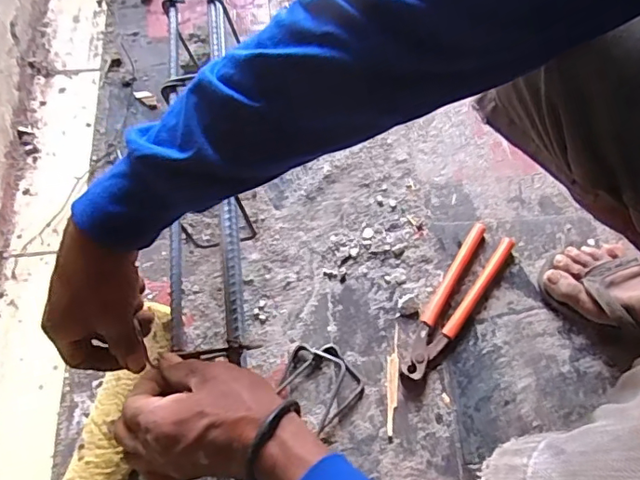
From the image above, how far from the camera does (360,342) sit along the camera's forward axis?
63.9cm

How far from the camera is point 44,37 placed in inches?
33.61

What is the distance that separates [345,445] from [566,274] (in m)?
0.345

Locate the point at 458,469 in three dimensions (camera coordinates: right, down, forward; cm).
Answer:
(15.6, 25.9, 57.9)

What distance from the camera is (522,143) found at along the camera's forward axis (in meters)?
0.432

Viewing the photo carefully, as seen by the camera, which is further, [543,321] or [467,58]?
[543,321]

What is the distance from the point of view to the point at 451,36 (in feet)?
0.950

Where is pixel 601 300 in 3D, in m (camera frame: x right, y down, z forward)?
(0.337, 0.073, 0.610)

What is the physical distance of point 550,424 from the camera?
59.7cm

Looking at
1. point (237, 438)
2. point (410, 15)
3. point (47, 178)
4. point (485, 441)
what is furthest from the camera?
point (47, 178)

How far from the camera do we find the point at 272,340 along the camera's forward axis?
638mm

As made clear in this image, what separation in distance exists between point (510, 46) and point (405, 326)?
41.5cm

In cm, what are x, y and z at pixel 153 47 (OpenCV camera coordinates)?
(-27.0, -31.1, 84.3)

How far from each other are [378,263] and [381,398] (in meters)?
0.170

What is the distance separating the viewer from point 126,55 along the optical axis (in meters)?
0.829

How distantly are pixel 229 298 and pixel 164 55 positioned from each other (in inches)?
22.35

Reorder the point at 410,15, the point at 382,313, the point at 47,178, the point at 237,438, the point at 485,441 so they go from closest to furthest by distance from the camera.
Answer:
the point at 410,15 → the point at 237,438 → the point at 485,441 → the point at 382,313 → the point at 47,178

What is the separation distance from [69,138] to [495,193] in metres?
0.630

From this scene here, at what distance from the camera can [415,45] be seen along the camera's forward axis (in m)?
0.296

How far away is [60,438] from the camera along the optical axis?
605mm

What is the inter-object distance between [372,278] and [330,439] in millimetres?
203

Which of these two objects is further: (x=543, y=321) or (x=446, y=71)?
(x=543, y=321)

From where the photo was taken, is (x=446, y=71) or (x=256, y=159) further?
(x=256, y=159)
